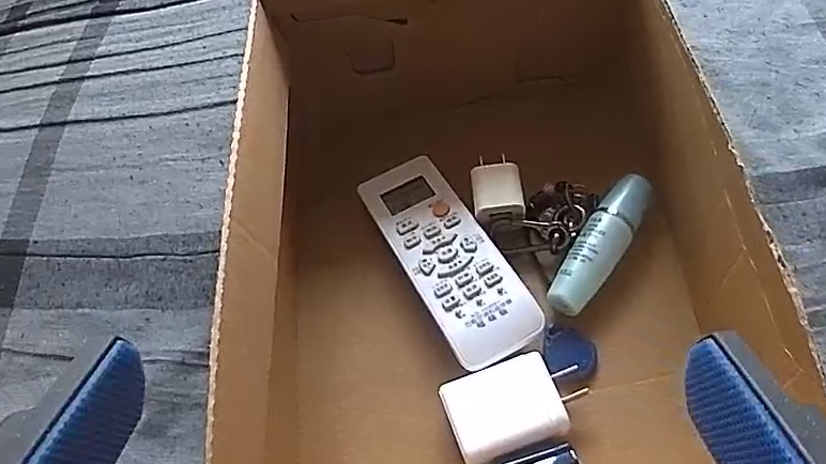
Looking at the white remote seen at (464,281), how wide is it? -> My estimate is 4.6cm.
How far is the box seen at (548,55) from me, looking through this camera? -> 40.3cm or so.
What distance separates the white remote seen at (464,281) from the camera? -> 32.2cm from the camera.
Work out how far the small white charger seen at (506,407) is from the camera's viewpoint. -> The depth is 27.6cm.
